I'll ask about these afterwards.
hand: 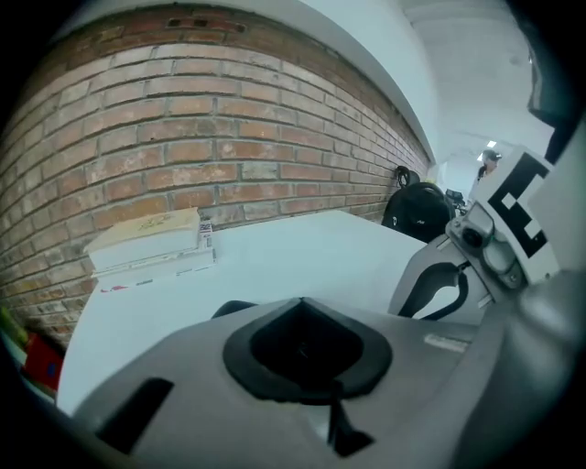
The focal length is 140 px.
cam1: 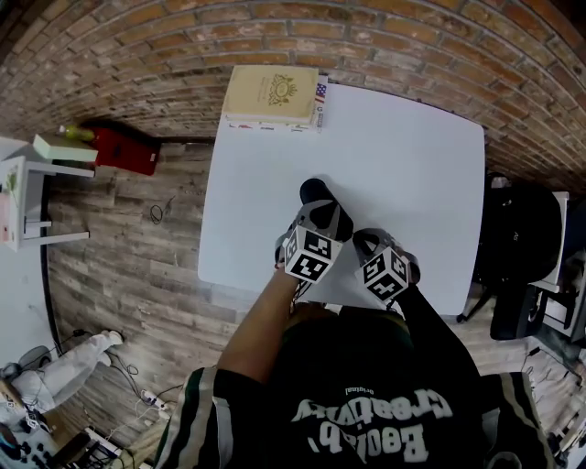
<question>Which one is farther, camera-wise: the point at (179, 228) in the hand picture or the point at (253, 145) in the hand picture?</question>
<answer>point at (253, 145) in the hand picture</answer>
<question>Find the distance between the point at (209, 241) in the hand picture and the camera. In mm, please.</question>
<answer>239</answer>
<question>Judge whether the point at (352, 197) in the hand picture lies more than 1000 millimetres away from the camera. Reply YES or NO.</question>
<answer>NO.</answer>
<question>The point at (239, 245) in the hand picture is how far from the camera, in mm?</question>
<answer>300</answer>
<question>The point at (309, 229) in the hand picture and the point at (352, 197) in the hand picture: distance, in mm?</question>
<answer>400</answer>
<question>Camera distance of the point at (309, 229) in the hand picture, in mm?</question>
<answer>409</answer>
